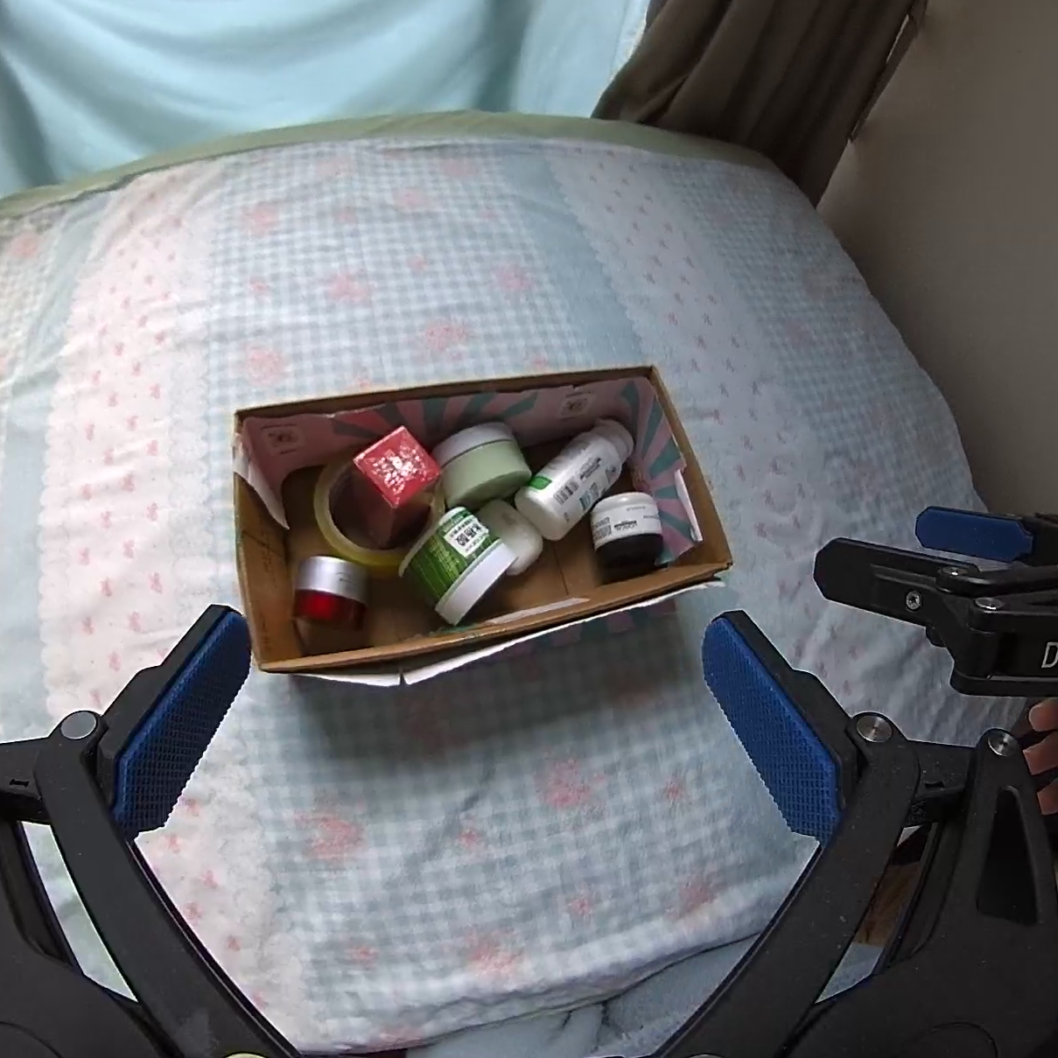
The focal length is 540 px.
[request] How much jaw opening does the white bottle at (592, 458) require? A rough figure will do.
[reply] 5cm
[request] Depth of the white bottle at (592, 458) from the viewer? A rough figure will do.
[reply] 42cm
